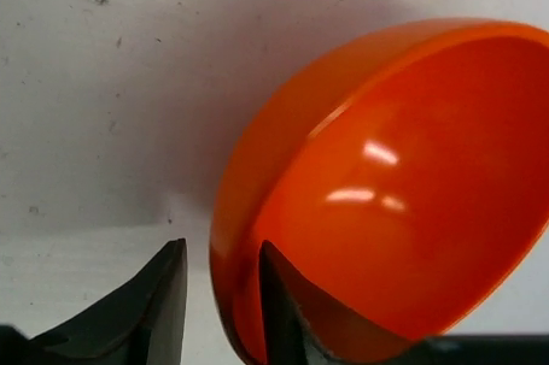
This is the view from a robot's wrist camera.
<question>Sideways distance, fingertips to the bowl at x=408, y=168? Report lengths in cm.</question>
<answer>right: 6.6 cm</answer>
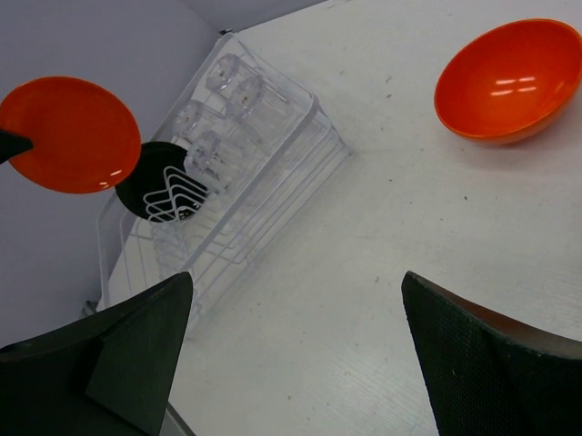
<question>Sideways distance, fingertips to the orange plate at x=84, y=132? Report lengths in cm.</question>
<answer>left: 26.5 cm</answer>
